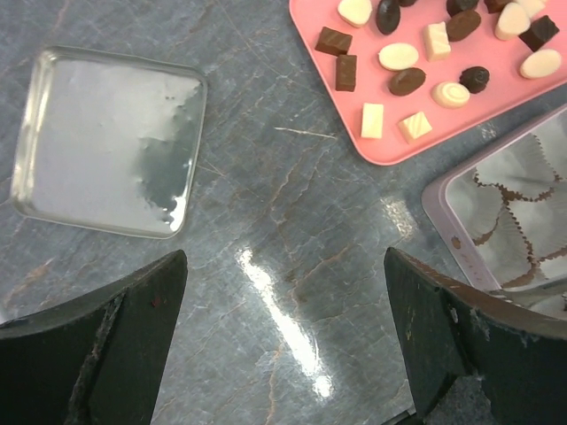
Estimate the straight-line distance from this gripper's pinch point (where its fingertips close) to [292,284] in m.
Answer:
0.23

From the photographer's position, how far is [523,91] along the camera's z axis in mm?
373

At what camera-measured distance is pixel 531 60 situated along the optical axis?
1.182ft

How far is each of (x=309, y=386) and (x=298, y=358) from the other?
0.03 metres

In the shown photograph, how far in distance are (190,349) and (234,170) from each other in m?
0.20

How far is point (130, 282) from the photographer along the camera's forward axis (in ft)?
0.34

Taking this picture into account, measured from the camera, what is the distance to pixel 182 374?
36.7 cm

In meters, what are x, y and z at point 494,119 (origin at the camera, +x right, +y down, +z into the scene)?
(0.226, -0.103, 0.376)

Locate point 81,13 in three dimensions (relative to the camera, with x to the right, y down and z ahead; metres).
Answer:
(-0.228, -0.220, 0.377)

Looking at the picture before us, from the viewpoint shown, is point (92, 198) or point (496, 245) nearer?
point (496, 245)

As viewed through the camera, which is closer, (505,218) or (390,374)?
(505,218)

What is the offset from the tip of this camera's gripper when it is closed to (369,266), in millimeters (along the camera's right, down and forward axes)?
(89, 38, 222)

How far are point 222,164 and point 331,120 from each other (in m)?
0.13

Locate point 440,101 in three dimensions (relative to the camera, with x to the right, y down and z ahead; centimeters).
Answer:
(16.2, -12.0, 36.7)

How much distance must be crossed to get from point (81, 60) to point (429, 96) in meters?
0.38

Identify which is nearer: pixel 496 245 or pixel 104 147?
pixel 496 245

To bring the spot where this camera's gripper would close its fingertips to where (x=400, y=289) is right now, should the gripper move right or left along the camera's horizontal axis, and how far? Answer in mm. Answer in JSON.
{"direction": "right", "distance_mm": 43}

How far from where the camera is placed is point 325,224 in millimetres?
372

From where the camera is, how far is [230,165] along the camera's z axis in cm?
37.3

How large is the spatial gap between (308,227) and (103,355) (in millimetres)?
298

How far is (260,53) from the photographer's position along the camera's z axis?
37.7 cm

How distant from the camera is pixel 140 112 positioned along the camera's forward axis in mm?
373

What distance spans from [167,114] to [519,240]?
0.39 meters

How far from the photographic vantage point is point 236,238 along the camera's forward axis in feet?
1.22

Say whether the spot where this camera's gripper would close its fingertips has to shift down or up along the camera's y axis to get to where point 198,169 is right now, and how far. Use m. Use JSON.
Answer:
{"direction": "up", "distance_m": 0.066}
